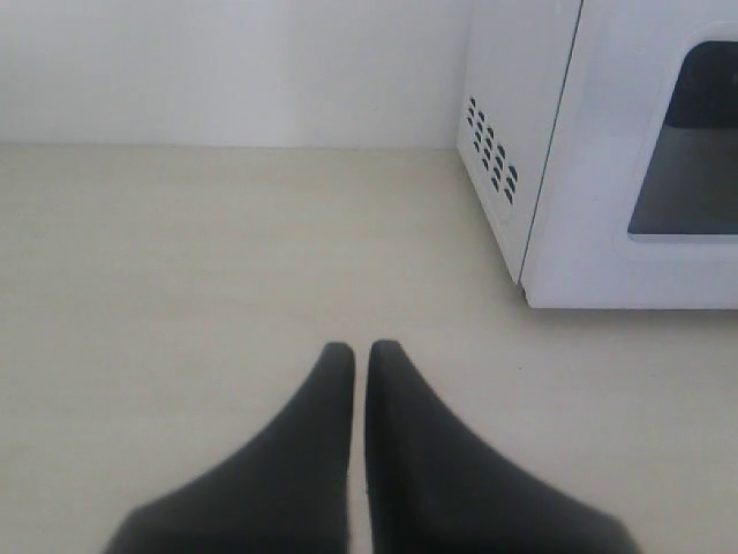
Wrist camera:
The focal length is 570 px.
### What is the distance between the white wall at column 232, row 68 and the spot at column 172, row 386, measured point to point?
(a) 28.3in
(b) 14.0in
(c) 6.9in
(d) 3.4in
b

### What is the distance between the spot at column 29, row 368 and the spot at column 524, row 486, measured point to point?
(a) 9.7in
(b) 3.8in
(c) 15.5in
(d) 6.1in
c

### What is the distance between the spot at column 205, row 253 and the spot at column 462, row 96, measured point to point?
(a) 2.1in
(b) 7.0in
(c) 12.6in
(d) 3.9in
c

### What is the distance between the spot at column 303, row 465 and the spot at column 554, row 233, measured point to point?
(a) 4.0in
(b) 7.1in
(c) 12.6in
c

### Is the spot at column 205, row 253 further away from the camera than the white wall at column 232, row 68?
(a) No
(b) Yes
a

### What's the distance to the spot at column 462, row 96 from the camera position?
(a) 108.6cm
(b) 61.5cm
b

